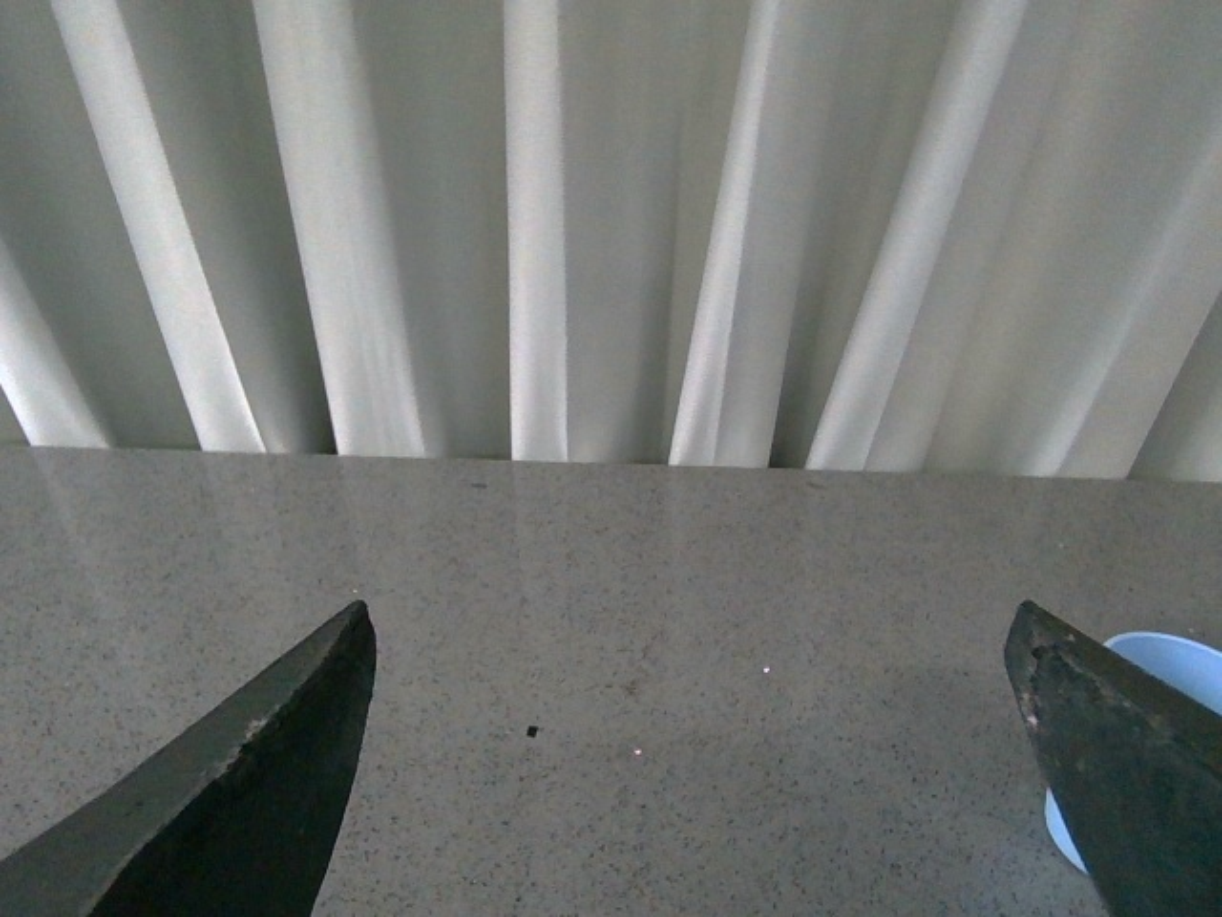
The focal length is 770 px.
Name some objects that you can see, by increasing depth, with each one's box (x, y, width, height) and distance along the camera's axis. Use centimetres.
light blue bowl: [1044, 632, 178, 241]; 33.4 cm
white curtain: [0, 0, 1222, 480]; 54.5 cm

